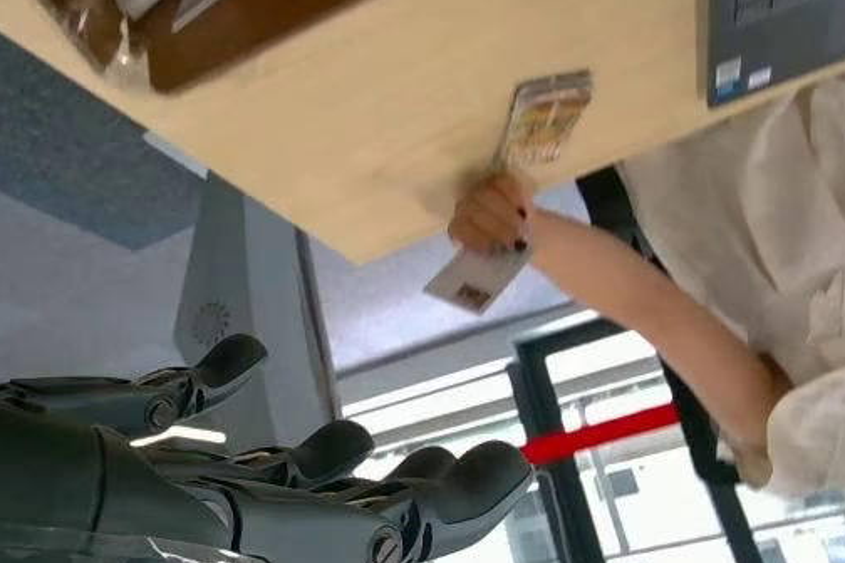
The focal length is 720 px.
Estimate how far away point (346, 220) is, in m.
0.642
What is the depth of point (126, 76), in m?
0.245
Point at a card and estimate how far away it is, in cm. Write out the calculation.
Location: (471, 280)
Edge pixels: (457, 254), (500, 294)
Size in the image = √((500 − 457)² + (294 − 254)²) = 59 px
Actual size ≈ 4.9 cm
Depth = focal length × actual size / size in the image = 720 × 4.9 / 59 = 59.8 cm
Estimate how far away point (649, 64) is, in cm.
51.1
